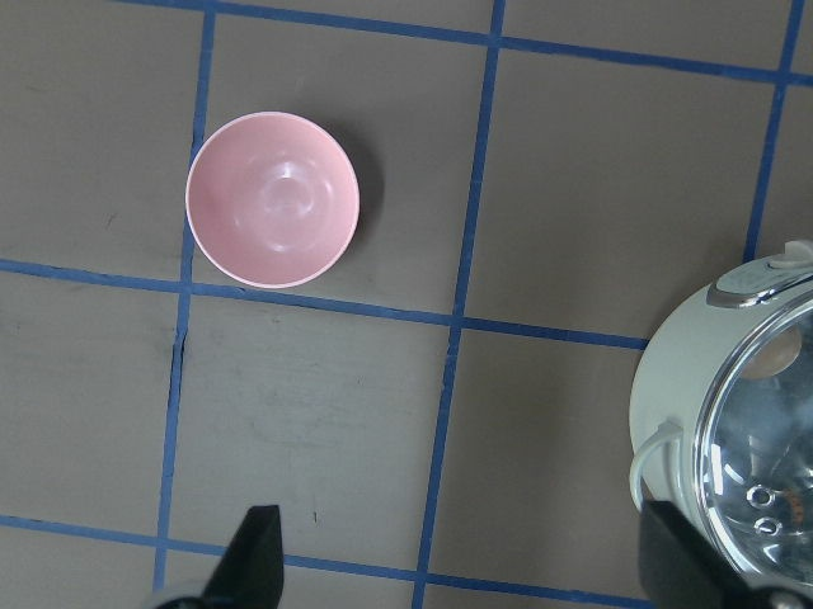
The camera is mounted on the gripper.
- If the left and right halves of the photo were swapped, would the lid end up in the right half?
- No.
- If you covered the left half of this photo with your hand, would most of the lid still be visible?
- Yes.
